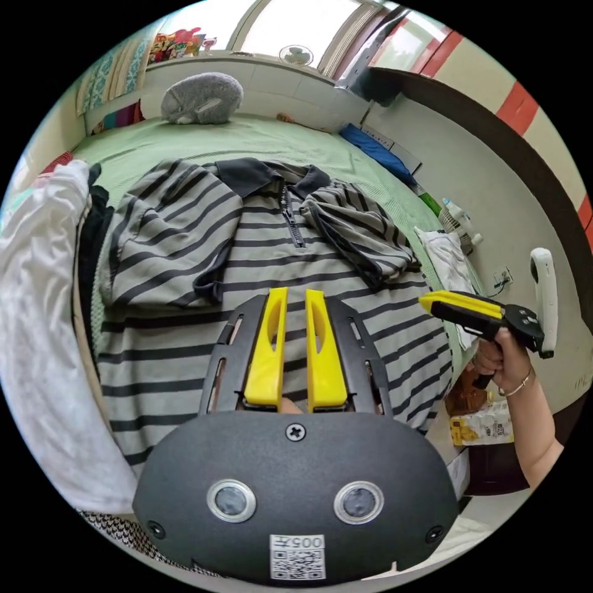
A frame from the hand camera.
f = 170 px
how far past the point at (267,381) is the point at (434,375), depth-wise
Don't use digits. one hundred fifty-three millimetres
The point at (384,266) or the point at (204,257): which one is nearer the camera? the point at (204,257)
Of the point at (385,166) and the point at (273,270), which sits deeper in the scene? the point at (385,166)
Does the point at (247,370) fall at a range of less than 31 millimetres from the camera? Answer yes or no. no
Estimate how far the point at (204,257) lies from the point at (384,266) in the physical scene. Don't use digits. two hundred forty-nine millimetres
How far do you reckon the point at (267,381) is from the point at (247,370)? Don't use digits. eleven millimetres
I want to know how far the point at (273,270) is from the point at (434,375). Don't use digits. three hundred six millimetres
